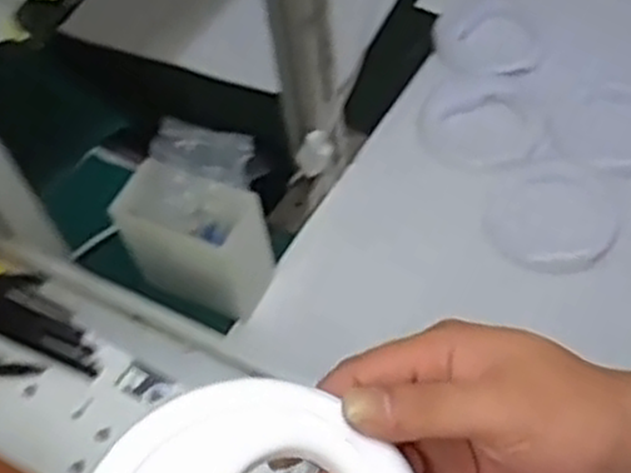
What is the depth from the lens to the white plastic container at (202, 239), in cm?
77.9
